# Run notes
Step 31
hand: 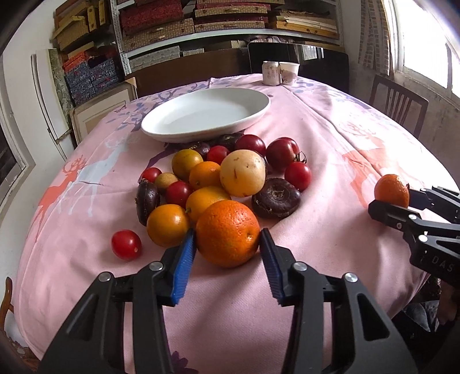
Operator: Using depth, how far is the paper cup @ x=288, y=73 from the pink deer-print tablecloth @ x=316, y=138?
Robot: approx. 40.9cm
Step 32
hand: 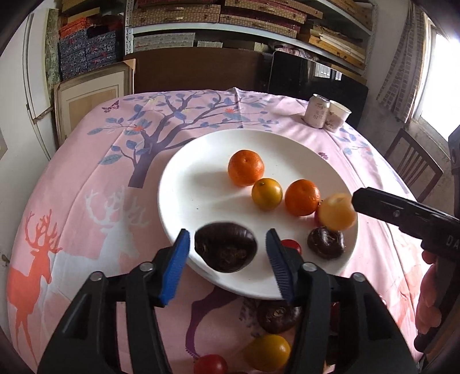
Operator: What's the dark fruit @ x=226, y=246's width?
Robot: approx. 4.3cm
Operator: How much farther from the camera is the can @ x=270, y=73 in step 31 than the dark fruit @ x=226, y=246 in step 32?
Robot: 39.3cm
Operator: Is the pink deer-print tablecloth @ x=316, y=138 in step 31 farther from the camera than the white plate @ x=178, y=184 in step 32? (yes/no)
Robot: yes
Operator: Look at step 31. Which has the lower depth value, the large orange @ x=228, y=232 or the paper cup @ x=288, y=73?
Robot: the large orange
